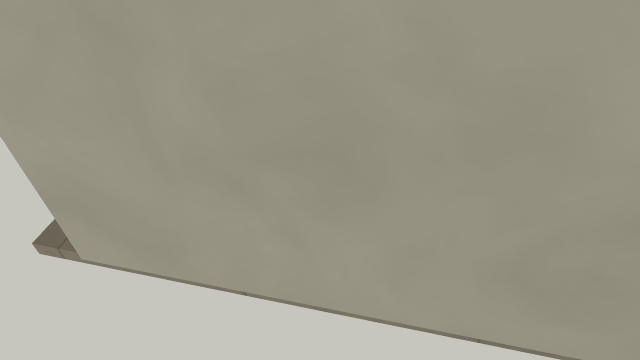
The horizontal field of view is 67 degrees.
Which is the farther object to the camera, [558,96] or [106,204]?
[106,204]

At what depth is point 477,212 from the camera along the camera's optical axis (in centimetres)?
85.1

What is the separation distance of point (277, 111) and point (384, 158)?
199 mm

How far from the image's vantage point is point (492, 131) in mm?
734

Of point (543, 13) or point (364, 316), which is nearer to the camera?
point (543, 13)

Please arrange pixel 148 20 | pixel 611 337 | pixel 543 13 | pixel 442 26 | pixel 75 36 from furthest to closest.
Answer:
pixel 611 337 > pixel 75 36 > pixel 148 20 > pixel 442 26 > pixel 543 13

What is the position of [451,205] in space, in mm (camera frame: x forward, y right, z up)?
(857, 231, -45)

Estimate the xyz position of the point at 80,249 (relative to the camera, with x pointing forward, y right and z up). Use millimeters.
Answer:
(1366, -671, -195)

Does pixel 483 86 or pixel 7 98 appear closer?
pixel 483 86

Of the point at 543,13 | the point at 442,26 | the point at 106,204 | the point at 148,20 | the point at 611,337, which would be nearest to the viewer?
the point at 543,13

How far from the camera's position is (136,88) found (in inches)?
34.95

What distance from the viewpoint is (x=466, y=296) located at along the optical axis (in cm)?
101.4

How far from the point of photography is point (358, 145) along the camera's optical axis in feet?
2.71

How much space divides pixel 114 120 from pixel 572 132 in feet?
2.67

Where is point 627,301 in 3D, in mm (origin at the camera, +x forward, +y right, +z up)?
(890, 561, -222)

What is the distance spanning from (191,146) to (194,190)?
0.415 feet

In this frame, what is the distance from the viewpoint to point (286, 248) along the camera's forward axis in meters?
1.08

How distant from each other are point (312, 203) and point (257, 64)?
306mm

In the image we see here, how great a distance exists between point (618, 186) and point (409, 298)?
493 mm

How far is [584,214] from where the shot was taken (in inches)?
31.01

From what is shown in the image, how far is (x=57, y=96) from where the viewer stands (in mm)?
964

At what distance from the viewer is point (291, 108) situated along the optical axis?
32.10 inches

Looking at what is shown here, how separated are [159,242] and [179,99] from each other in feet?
1.58
